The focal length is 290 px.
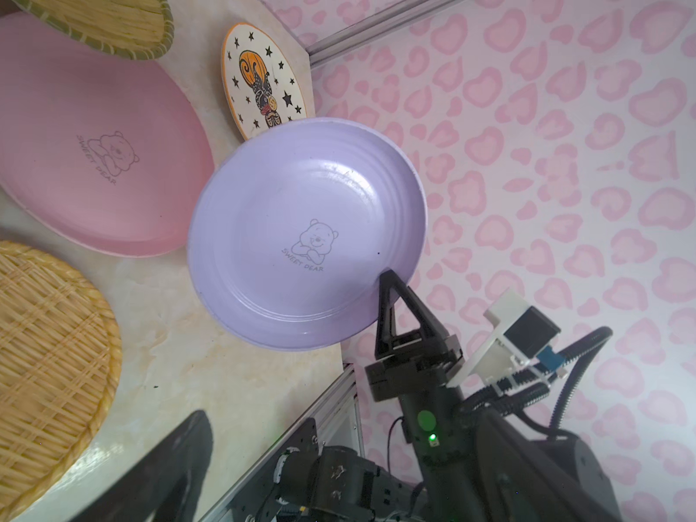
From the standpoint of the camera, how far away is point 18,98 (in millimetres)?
219

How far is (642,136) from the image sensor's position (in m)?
0.513

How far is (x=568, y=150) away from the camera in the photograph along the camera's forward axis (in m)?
0.555

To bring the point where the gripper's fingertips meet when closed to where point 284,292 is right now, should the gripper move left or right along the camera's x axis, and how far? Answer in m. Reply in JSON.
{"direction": "left", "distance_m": 0.059}

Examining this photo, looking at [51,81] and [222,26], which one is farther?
[222,26]

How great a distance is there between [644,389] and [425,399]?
0.569 metres

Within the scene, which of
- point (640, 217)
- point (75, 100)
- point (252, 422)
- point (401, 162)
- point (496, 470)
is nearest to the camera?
point (496, 470)

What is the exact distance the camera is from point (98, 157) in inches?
10.58

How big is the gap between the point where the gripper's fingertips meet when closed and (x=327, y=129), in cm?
17.3

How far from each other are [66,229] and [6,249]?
0.164 feet

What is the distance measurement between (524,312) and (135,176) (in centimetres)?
38.2

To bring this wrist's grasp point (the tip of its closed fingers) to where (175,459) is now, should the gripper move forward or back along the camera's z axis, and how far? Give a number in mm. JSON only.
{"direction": "back", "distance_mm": 20}

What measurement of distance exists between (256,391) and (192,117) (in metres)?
0.358

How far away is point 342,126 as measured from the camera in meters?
0.200

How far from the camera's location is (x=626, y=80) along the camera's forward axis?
1.686ft

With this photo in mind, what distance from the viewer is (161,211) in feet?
1.054

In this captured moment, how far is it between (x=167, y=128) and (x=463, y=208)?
55.0 centimetres

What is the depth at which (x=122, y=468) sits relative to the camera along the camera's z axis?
26.7 centimetres

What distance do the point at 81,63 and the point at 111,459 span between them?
13.34 inches

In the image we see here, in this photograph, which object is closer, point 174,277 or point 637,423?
point 174,277

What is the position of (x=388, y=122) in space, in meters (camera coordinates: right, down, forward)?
(0.093, -0.304, 0.683)

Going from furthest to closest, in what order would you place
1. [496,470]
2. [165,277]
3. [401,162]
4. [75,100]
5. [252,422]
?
1. [252,422]
2. [165,277]
3. [75,100]
4. [401,162]
5. [496,470]

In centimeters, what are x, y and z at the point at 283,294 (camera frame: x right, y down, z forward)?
(-6.1, 3.0, 27.5)

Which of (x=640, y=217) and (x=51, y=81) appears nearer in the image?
(x=51, y=81)

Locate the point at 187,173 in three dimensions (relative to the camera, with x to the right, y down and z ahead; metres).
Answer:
(-0.198, -0.101, 0.357)

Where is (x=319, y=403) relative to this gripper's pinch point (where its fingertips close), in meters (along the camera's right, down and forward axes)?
(-0.056, 0.213, 0.480)

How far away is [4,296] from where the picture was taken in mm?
201
